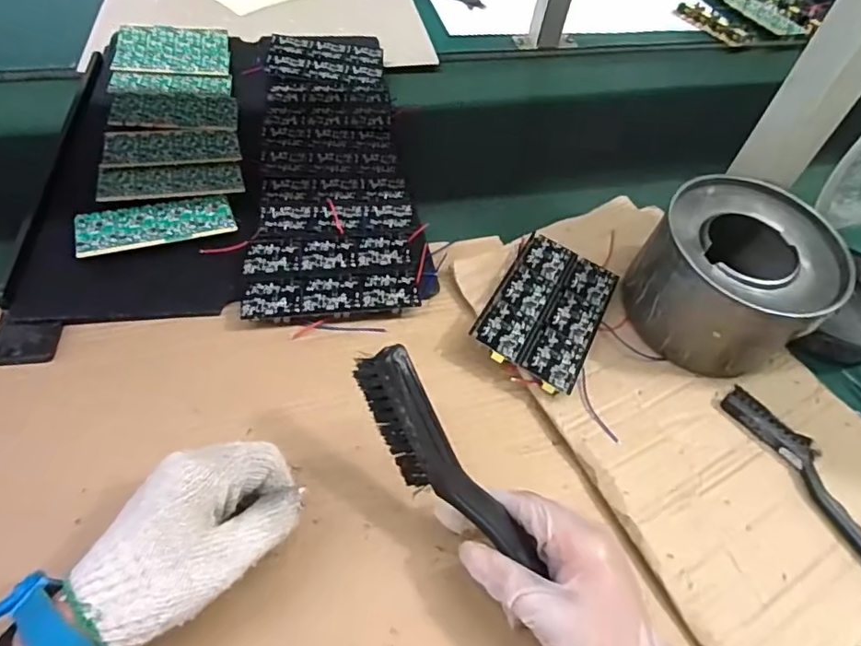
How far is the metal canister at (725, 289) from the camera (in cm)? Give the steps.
Opposite edges: (794, 195), (684, 369)
Actual span ≈ 17.9 cm
Span in the image = √((794 − 684)² + (369 − 195)²) = 206 px
Focal length ≈ 570 px
Depth = focal length × actual span / span in the image = 570 × 17.9 / 206 = 49.5 cm
